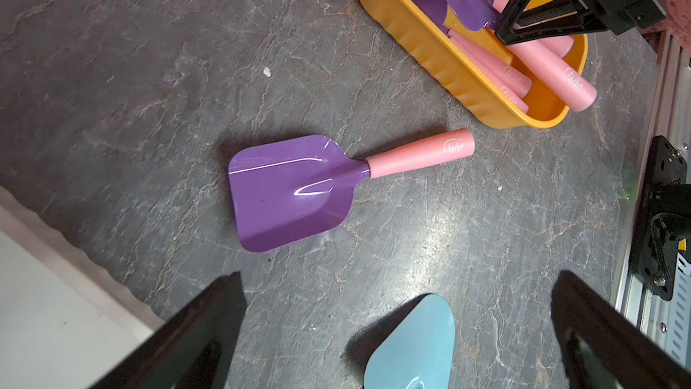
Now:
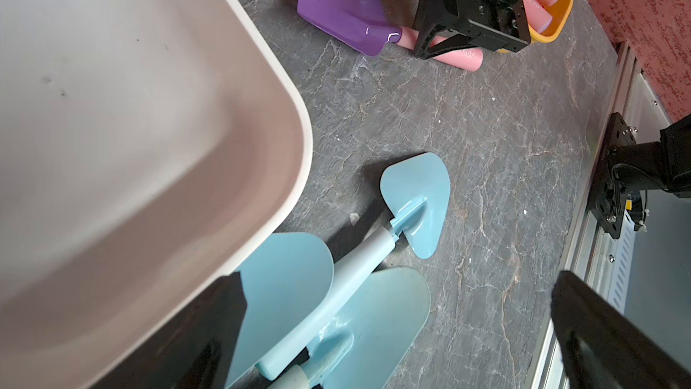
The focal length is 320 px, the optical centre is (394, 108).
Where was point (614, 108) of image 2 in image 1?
[657, 128]
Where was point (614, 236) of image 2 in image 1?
[666, 297]
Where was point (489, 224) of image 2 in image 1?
[507, 349]
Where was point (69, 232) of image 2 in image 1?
out of view
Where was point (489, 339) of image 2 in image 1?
out of view
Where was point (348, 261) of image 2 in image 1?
out of view
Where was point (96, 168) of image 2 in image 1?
out of view
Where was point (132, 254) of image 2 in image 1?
out of view
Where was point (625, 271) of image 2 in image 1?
[683, 332]
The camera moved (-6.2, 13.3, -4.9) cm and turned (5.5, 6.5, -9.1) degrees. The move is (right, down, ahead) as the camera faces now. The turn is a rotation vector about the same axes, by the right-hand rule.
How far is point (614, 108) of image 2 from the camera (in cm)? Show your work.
In image 1: (657, 128)
Lens distortion: small
With the camera's turn undone = (657, 128) rotated by (-5.5, -6.5, 9.1) degrees = (597, 192)
Disparity in y = 192 - 108 = 84 px
Pixels from centre = 192 - 108 = 84 px
Depth = (focal length × move down - pixels from centre × move ahead) / disparity = (320 × 13.3 - 84 × (-4.9)) / 84 = (4256 - (-411.6)) / 84 = 4667.6 / 84 = 55.6 cm
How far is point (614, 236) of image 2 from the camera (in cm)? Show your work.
In image 1: (666, 297)
Lens distortion: small, but non-square pixels can throw off triangulation
Estimated depth ≈ 44.5 cm
